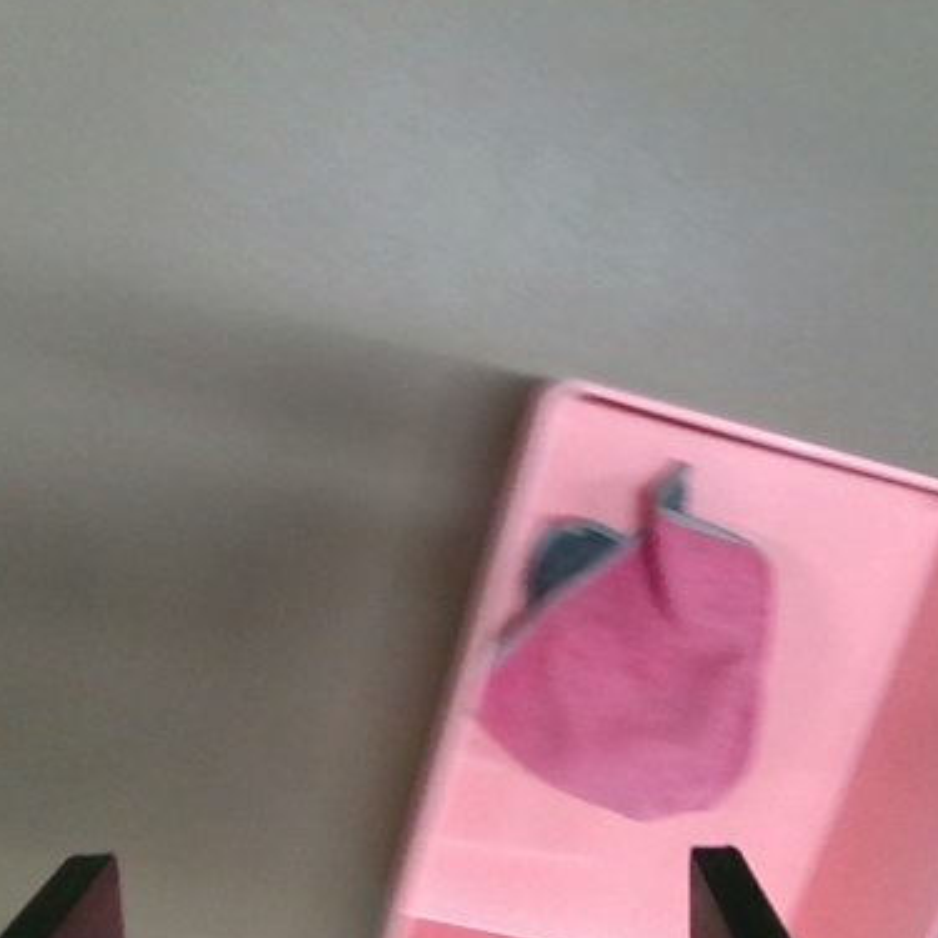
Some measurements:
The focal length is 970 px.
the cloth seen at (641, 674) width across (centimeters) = 15.1
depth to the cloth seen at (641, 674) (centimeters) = 46.5
